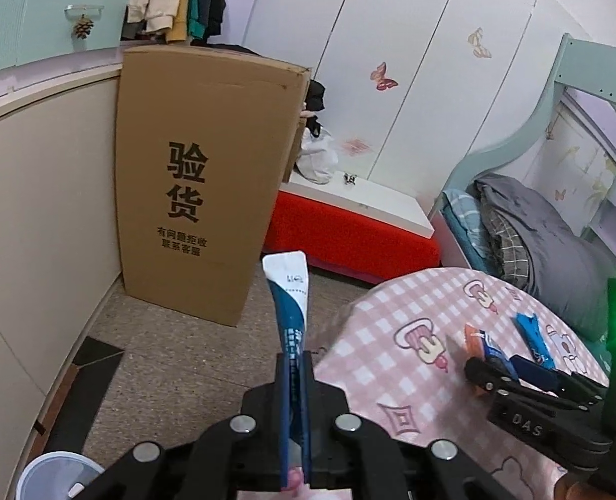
What distance is the surface at (398, 36) from the camera at (inches)? Reply in plain English.
Answer: The surface at (398, 36) appears at a camera distance of 40.7 inches.
What distance is the surface at (295, 55) from the camera at (inches)? Reply in plain English.
Answer: The surface at (295, 55) appears at a camera distance of 43.7 inches.
What distance is the surface at (225, 385) from the camera at (inches)? Reply in plain English.
Answer: The surface at (225, 385) appears at a camera distance of 32.7 inches.
What distance is the surface at (408, 204) from the camera at (inches)? Reply in plain English.
Answer: The surface at (408, 204) appears at a camera distance of 53.3 inches.
What distance is the surface at (44, 390) from the camera at (inches)? Reply in plain English.
Answer: The surface at (44, 390) appears at a camera distance of 20.3 inches.
What distance is the surface at (61, 341) from the camera at (inches)? Reply in plain English.
Answer: The surface at (61, 341) appears at a camera distance of 23.8 inches.
I want to know how far the surface at (207, 372) is from the camera. Answer in inches. Reply in plain English.
Answer: From the lens, the surface at (207, 372) is about 33.3 inches away.
